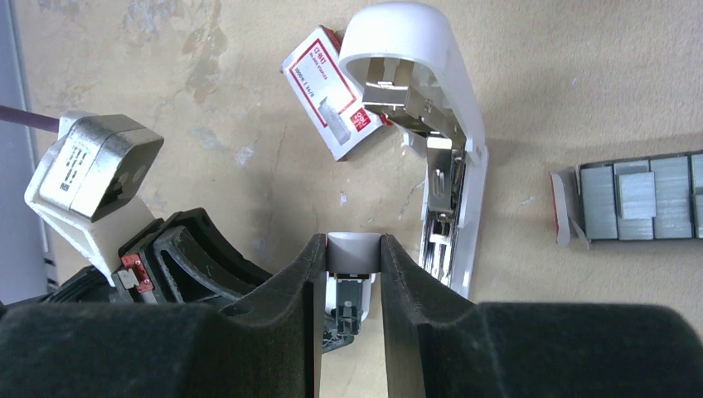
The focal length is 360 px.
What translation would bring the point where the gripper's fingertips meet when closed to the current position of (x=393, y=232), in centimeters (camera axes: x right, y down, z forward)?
(2.3, 0.2, 7.0)

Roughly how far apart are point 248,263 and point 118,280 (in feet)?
0.24

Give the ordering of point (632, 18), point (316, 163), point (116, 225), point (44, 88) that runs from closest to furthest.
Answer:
point (632, 18) < point (116, 225) < point (316, 163) < point (44, 88)

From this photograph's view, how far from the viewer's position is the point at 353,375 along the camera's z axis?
25.4cm

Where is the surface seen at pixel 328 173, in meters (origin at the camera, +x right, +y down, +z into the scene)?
(-0.019, -0.020, 0.234)

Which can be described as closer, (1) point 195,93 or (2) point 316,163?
(2) point 316,163

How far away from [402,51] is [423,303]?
0.06m

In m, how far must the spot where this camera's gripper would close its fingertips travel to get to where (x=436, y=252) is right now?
0.05

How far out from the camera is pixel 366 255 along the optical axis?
13.7cm

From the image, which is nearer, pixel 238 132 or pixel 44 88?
pixel 238 132

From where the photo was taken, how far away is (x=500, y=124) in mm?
181

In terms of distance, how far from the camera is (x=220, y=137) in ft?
0.90

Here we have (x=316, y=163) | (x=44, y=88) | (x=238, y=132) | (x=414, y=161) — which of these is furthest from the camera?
(x=44, y=88)

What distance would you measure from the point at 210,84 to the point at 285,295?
0.24 meters

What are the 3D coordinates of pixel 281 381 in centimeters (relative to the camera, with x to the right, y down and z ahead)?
(-1.3, 3.0, 6.2)

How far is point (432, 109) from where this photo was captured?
11.0 cm

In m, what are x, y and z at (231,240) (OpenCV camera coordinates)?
(-0.101, 0.029, 0.288)

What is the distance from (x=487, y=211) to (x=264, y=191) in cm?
15.4

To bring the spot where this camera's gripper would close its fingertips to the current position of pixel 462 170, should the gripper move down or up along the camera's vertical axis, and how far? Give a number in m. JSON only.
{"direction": "up", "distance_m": 0.031}

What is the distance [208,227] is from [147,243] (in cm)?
4.5

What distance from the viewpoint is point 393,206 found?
0.712 ft

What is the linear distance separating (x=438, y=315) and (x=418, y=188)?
142mm

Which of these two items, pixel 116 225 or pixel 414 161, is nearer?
pixel 116 225

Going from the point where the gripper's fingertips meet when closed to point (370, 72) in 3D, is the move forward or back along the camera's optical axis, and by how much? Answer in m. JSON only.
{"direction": "back", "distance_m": 0.055}

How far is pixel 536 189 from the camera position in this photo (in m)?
0.18

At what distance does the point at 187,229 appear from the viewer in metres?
0.20

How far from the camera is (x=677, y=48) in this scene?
0.478 feet
